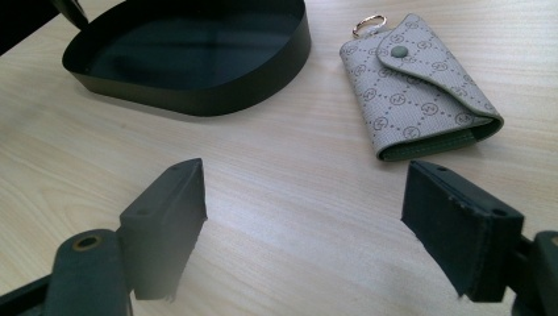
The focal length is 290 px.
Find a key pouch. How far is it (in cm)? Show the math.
Pixel: (431, 115)
Edge pixels: (363, 114), (464, 68)
Size in pixels = sqrt((464 - 363)^2 + (114 - 68)^2) = 111 px
Physical size: about 6.2 cm
Depth = focal length * physical size / size in pixels = 290 * 6.2 / 111 = 16.2 cm
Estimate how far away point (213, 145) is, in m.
0.21
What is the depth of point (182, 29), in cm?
33.7
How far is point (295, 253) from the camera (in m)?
0.15
